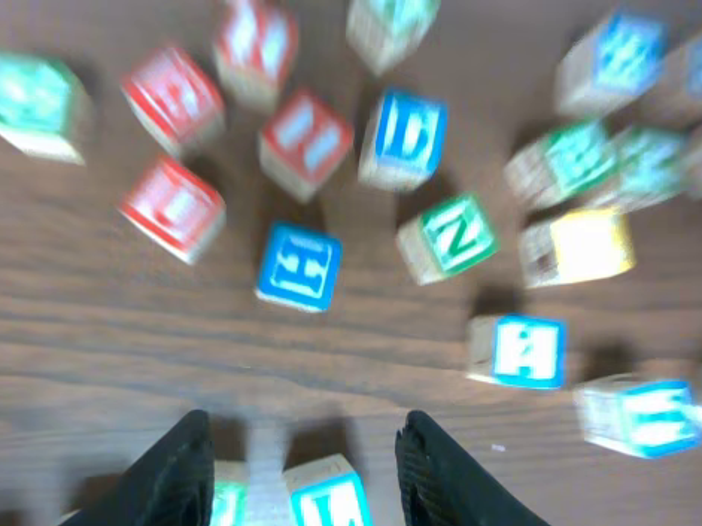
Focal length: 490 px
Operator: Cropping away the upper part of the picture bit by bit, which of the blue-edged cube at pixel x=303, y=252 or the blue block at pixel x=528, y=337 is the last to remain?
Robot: the blue block
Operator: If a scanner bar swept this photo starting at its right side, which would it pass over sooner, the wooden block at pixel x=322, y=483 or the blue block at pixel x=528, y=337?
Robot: the blue block
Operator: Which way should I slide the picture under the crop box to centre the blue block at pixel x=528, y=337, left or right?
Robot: left
